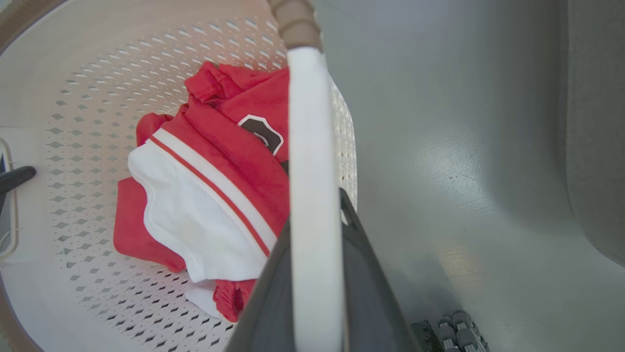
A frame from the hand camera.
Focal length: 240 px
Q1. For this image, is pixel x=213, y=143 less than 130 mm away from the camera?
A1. No

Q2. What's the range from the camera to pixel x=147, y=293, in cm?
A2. About 21.2 cm

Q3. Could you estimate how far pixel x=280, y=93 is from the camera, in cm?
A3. About 16.3 cm

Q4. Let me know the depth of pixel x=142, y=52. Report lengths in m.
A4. About 0.156 m

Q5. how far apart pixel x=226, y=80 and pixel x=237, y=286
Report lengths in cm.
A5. About 15.0 cm

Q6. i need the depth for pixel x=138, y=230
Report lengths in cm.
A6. About 21.0 cm

